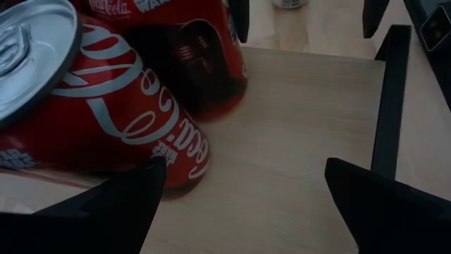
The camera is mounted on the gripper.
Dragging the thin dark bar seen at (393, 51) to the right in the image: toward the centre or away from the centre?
away from the centre
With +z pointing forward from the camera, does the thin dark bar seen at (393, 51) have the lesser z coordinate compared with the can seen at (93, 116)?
no
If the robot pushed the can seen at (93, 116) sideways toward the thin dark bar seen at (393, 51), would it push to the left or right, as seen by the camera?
right
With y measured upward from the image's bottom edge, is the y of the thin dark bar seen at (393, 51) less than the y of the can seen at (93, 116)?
no
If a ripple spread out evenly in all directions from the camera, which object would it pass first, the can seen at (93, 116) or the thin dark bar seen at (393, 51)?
the can
